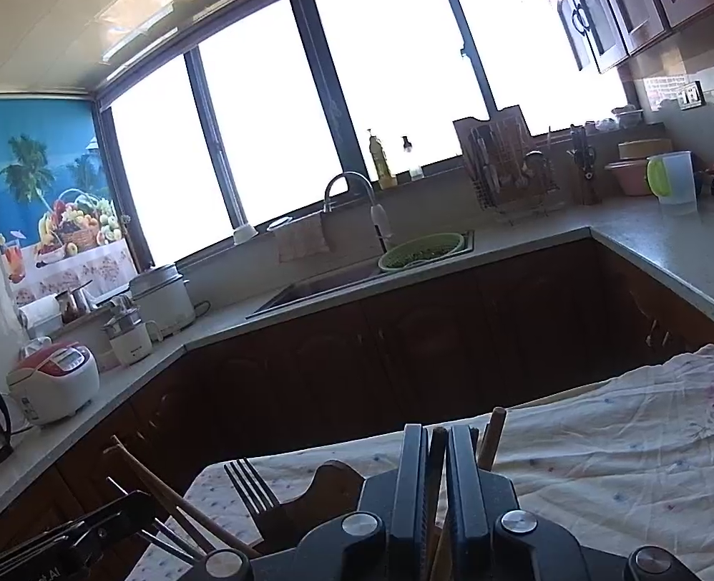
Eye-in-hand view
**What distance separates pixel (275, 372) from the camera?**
144.6 cm

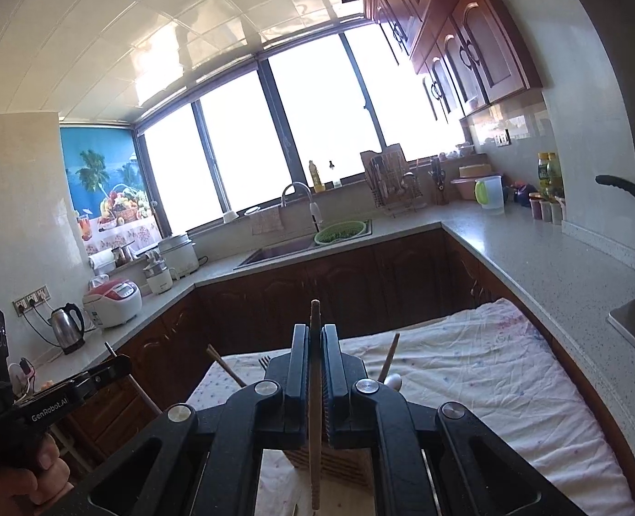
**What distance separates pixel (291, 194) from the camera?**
192.6 cm

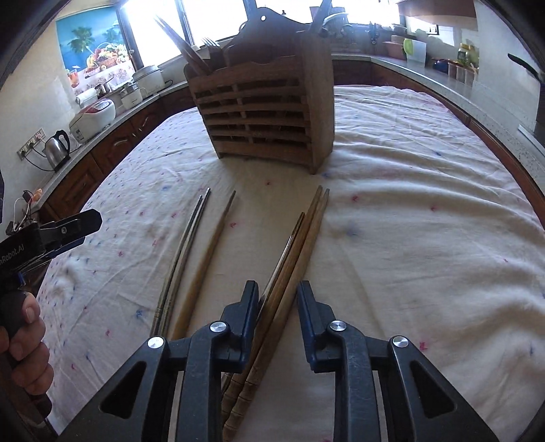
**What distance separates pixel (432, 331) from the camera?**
8.9 cm

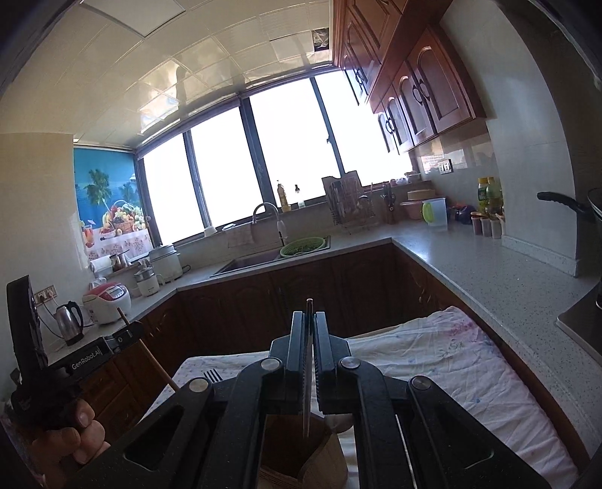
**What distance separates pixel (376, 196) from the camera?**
150.2 cm

